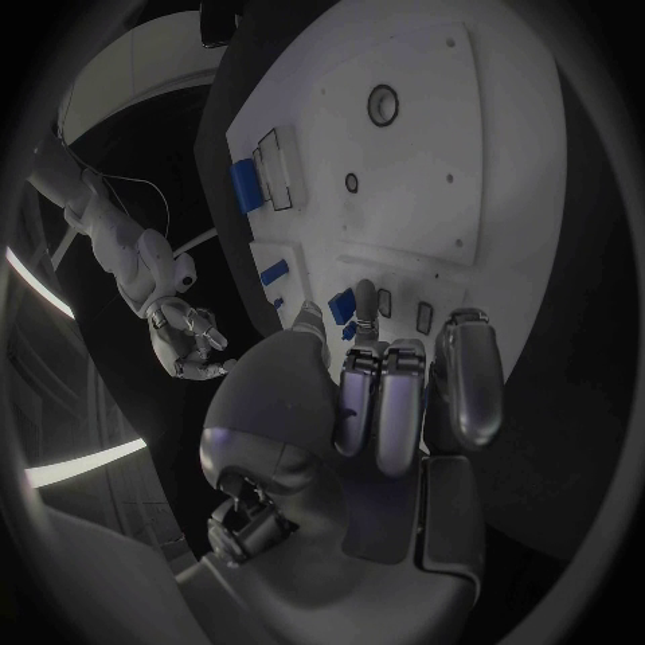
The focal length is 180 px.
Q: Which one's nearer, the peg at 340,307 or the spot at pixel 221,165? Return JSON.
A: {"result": "peg at 340,307"}
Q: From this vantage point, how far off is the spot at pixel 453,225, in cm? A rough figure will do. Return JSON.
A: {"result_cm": 9}
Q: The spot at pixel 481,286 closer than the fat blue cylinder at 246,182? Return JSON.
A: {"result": true}
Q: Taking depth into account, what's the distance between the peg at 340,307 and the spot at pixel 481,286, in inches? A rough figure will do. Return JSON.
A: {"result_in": 5}
